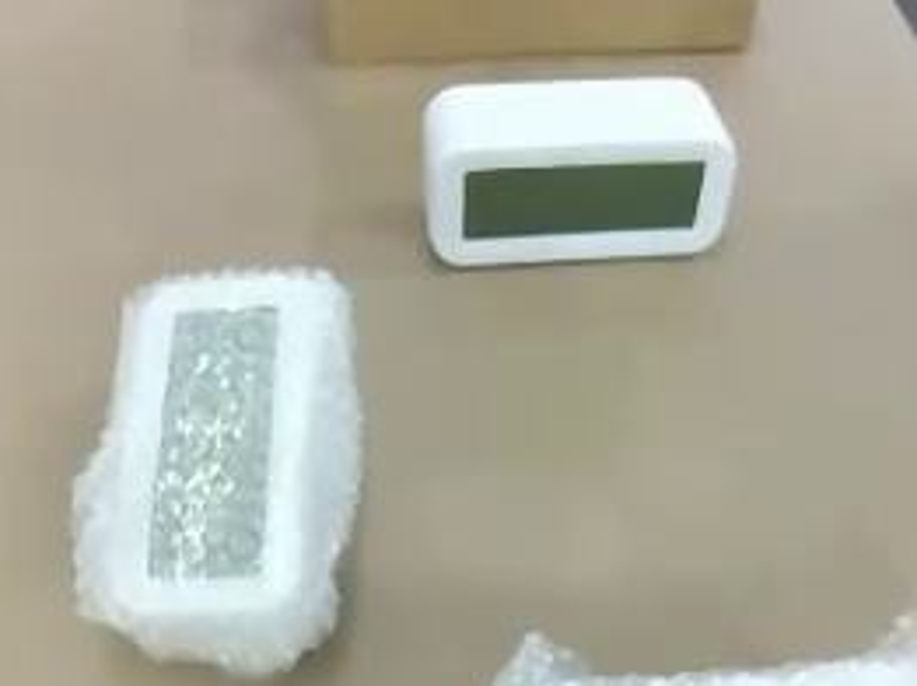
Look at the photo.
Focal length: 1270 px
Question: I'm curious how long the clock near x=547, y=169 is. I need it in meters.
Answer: 0.137 metres.

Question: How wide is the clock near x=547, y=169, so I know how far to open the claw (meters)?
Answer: 0.083 metres.

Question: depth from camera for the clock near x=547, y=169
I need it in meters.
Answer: 0.538 metres.

